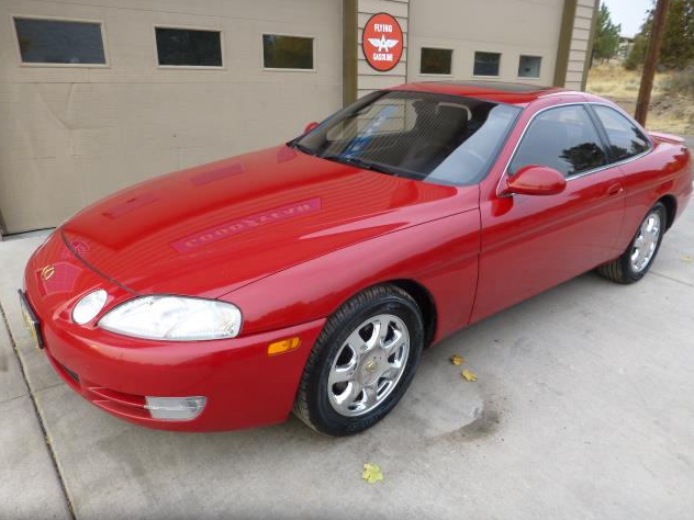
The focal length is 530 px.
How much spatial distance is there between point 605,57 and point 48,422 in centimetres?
6299

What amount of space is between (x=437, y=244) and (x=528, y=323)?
4.77 feet

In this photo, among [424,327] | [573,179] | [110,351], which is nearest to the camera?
[110,351]

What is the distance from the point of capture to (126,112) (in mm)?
5078

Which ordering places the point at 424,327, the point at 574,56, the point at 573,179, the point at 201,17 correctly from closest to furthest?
the point at 424,327 < the point at 573,179 < the point at 201,17 < the point at 574,56

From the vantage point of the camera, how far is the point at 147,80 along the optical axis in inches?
202

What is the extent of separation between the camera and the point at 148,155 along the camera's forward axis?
210 inches

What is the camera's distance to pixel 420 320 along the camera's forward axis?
2.50m

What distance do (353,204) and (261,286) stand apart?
2.36 feet

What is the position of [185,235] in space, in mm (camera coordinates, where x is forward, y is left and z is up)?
(2249, 694, 106)

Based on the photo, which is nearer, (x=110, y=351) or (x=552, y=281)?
(x=110, y=351)

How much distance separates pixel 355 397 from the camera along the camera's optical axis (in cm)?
236

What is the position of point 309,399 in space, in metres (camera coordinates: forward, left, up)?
(2.13, 0.15, -0.57)

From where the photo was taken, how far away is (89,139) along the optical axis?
16.3ft

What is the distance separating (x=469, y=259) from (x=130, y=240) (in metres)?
1.58

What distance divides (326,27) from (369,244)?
488 centimetres

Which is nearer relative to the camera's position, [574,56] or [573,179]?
[573,179]

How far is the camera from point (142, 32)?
5.00 m

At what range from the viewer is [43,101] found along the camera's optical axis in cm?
464

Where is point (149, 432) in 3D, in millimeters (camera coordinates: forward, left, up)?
(2395, 899, -789)

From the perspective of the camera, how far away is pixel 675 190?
4197 millimetres

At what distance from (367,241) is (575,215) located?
5.29 ft

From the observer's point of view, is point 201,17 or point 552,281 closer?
point 552,281
